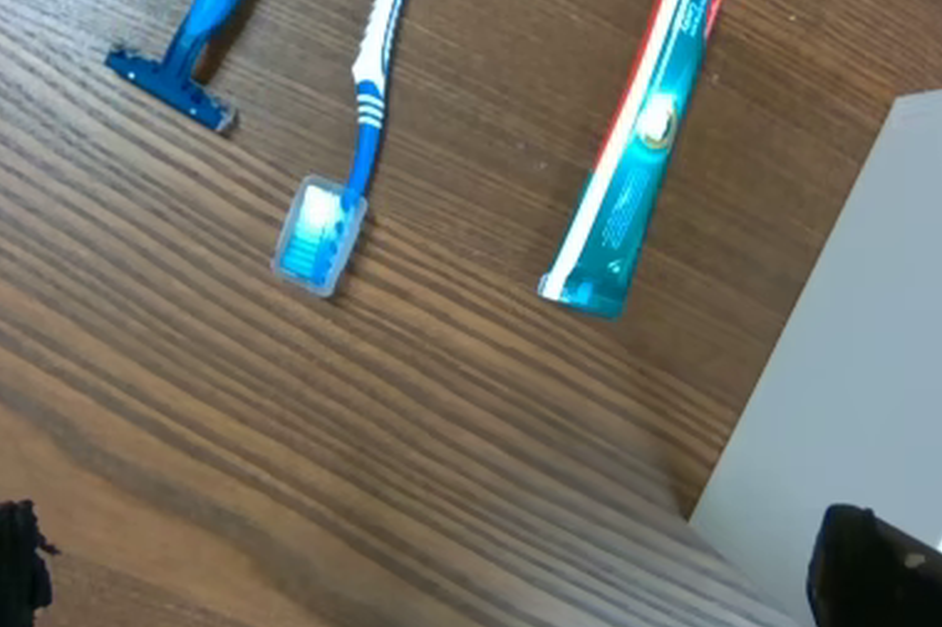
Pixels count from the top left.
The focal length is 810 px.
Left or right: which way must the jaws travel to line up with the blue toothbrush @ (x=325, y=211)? left
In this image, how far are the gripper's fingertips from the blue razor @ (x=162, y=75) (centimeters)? 20.4 centimeters
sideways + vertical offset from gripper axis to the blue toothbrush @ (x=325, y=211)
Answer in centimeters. left by 3.4 centimeters, down by 3.0 centimeters
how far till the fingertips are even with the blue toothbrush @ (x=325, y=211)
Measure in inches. 6.8 inches
